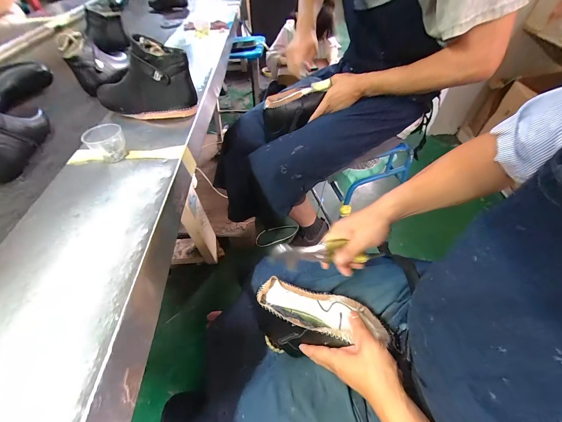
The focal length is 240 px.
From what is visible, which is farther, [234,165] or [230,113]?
[230,113]

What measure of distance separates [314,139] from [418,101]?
276 mm

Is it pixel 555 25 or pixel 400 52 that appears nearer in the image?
pixel 400 52

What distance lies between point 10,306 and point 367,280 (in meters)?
0.51

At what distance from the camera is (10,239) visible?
0.35 meters

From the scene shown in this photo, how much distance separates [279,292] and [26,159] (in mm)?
608

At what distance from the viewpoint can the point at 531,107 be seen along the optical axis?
0.33 m

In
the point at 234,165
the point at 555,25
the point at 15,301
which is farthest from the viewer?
the point at 555,25

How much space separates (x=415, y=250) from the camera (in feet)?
3.37

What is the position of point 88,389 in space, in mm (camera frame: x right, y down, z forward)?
(-190, 176, 242)

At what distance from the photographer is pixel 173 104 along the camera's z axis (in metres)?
0.56

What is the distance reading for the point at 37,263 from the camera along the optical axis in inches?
13.16

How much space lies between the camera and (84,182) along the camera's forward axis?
0.43m

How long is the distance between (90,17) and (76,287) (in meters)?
1.13

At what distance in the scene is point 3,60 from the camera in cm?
99.5

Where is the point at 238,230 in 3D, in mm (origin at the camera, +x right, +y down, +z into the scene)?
(-185, 87, 1068)

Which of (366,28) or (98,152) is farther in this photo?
(366,28)

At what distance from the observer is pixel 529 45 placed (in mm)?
939

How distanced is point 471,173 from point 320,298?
0.30m

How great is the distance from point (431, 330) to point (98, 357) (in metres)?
0.37

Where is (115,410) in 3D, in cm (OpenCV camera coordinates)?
(-16.7, 20.2, 24.8)

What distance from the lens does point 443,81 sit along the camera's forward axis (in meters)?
0.54

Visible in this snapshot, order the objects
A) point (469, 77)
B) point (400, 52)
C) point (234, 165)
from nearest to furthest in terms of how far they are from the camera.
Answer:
point (469, 77) → point (400, 52) → point (234, 165)
